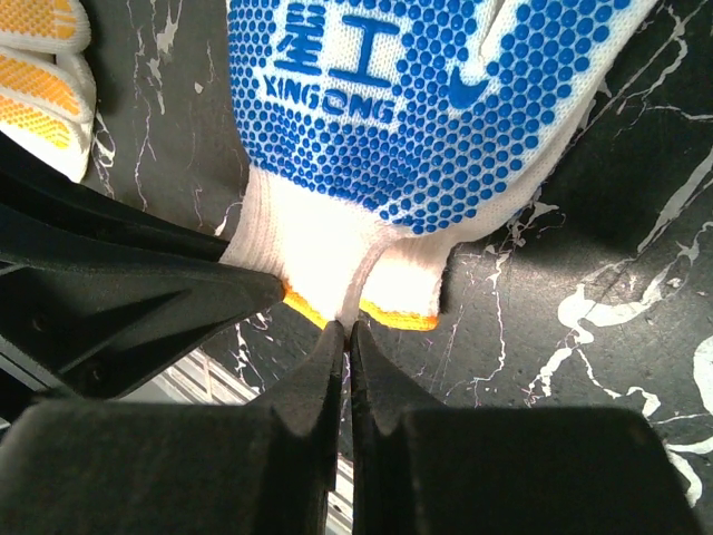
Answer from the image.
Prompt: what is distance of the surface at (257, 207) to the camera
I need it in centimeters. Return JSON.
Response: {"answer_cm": 16.5}

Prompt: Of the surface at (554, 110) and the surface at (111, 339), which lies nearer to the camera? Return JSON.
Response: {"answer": "surface at (554, 110)"}

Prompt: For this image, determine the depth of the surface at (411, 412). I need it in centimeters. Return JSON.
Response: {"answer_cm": 3.3}

